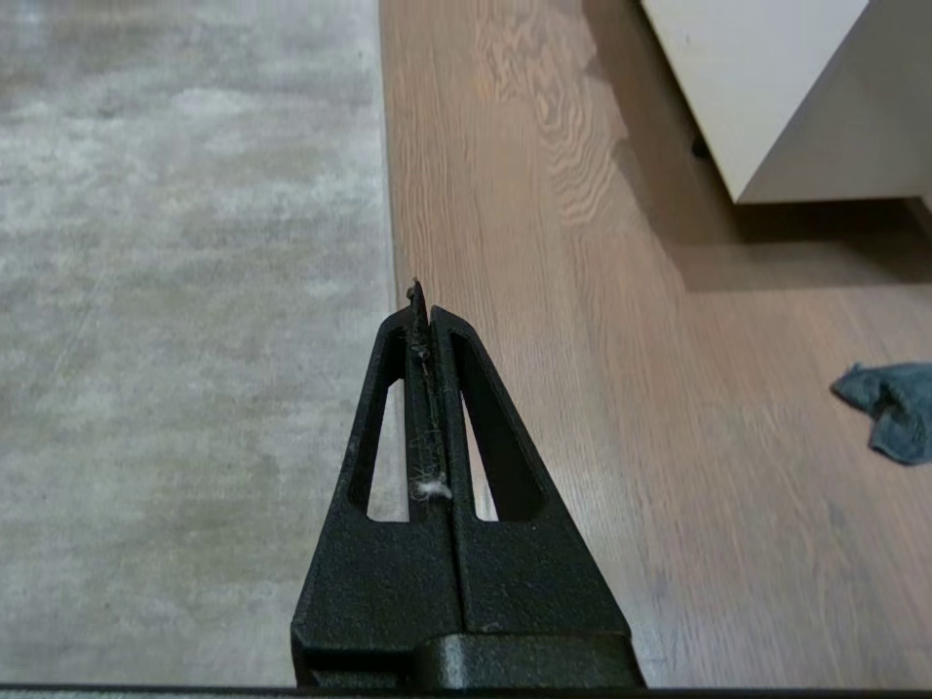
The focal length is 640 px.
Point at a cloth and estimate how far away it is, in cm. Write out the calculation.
Pixel: (922, 410)
Opposite edges: (912, 362), (912, 465)
Size in pixels = 465 − 362 = 103 px
Physical size ≈ 13.0 cm
Distance = focal length × physical size ÷ size in pixels = 640 × 13.0 ÷ 103 = 80.8 cm
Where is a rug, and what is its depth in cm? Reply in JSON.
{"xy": [40, 340], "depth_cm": 87.8}
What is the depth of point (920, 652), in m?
0.670
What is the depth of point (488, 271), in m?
0.937
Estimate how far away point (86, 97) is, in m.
1.140
